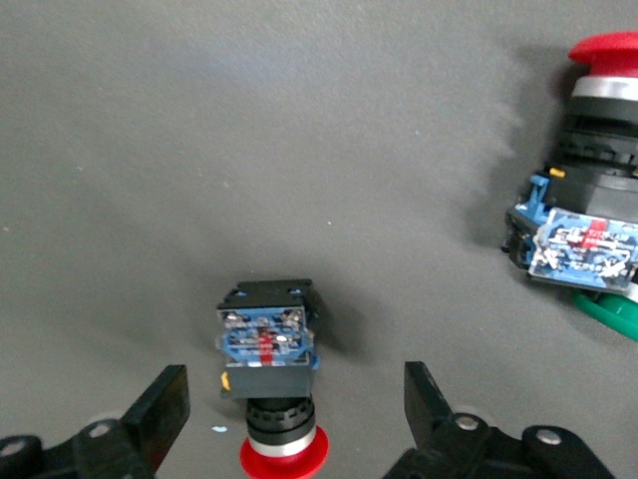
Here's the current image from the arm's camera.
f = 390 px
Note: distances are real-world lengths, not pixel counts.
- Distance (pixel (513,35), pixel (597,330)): 12 cm
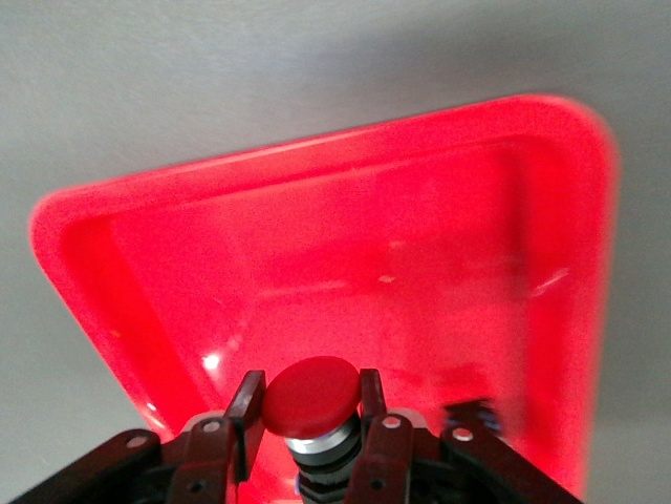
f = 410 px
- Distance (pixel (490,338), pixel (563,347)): 4 cm
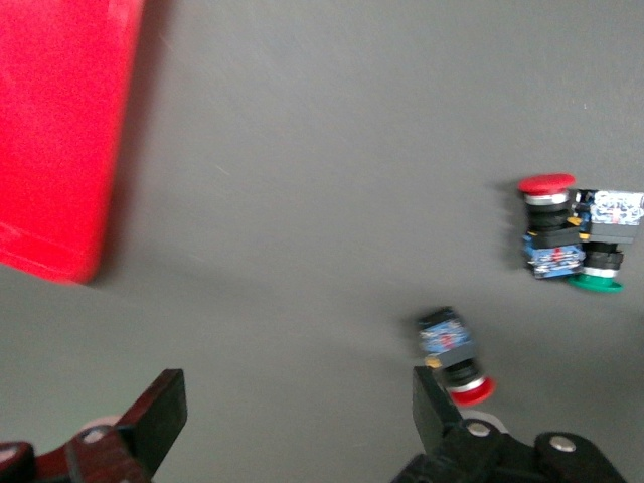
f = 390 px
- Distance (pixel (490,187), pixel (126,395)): 41 cm
